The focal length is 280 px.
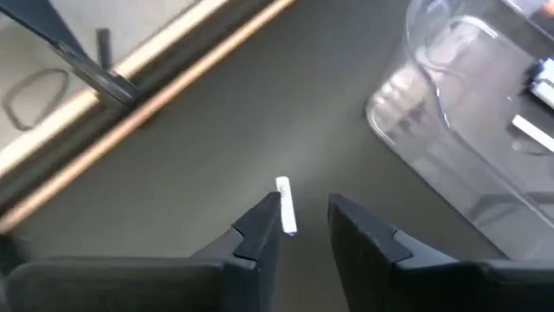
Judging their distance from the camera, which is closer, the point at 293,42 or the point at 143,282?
the point at 143,282

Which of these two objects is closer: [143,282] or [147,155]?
[143,282]

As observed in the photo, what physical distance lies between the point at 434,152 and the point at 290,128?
0.115m

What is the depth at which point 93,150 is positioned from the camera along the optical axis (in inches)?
8.77

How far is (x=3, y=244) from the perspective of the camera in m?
0.215

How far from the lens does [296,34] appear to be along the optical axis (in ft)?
0.785

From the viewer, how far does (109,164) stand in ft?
0.735

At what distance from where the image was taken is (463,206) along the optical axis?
21.2 cm

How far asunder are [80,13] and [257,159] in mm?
216

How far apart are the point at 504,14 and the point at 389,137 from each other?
15.2cm

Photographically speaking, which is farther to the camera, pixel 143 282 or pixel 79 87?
pixel 79 87

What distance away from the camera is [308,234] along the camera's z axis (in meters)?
0.211

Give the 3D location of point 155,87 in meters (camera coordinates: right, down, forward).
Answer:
(-0.098, -0.056, 0.220)

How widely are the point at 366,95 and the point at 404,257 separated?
18.9 centimetres

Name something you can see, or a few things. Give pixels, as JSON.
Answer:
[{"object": "silvery-white battery", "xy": [284, 206]}]

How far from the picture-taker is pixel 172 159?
22.3 centimetres

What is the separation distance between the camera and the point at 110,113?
0.210 m

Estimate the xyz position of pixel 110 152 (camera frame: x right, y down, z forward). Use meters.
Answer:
(-0.137, -0.005, 0.226)
